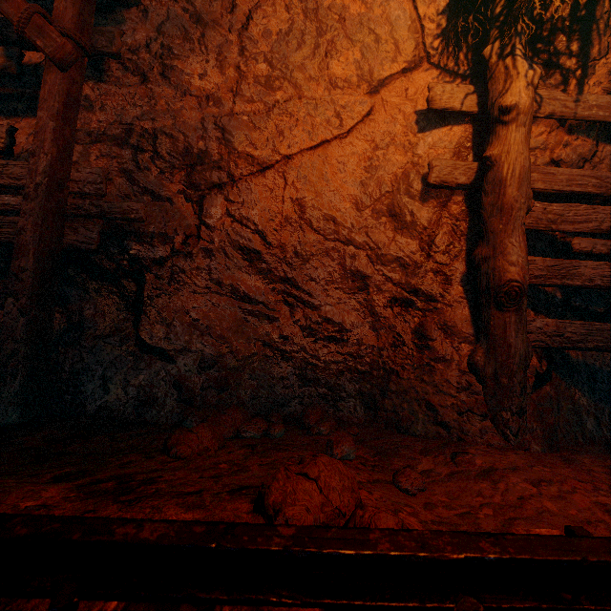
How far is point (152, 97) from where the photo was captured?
2941 mm

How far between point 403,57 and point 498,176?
1.69m

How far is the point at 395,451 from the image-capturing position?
216 centimetres

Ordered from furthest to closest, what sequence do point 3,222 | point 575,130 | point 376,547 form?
point 575,130 → point 3,222 → point 376,547

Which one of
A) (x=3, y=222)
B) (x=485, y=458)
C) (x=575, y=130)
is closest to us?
(x=485, y=458)

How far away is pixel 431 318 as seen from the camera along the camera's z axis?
2672mm

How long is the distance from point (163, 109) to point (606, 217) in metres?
4.15

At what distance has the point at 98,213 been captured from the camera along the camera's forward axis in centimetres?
260

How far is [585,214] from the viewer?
2.66 meters

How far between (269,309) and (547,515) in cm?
235

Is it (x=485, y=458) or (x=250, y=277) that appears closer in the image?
(x=485, y=458)

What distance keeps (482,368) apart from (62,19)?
426cm

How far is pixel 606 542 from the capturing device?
2.51 ft

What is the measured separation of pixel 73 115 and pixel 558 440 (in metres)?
4.65

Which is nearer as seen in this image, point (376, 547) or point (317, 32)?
point (376, 547)

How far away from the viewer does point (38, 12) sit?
2266 millimetres

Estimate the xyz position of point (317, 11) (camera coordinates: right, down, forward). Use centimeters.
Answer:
(12, -292, 304)

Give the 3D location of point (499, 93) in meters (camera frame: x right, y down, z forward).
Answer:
(1.54, -1.68, 2.42)

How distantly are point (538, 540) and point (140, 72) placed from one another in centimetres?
427

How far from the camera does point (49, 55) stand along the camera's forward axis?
225cm

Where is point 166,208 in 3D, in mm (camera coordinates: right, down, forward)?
(-1322, -922, 2908)

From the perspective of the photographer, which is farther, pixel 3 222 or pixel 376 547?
pixel 3 222

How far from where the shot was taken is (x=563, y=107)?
8.91 ft
